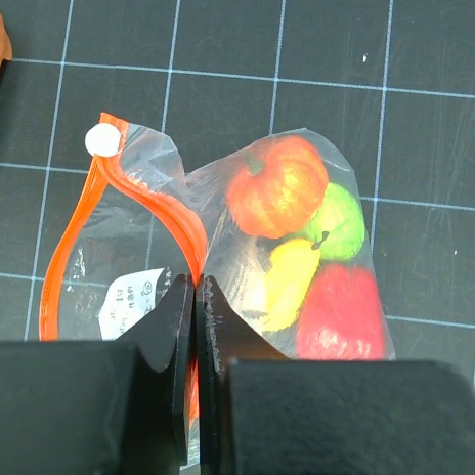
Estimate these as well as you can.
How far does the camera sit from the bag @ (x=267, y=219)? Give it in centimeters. 33.6 centimeters.
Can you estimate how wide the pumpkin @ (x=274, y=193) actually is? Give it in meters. 0.081 meters.
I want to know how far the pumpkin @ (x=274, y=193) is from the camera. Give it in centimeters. 33.9 centimeters.
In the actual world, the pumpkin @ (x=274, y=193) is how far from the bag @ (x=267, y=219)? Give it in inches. 0.9 inches.
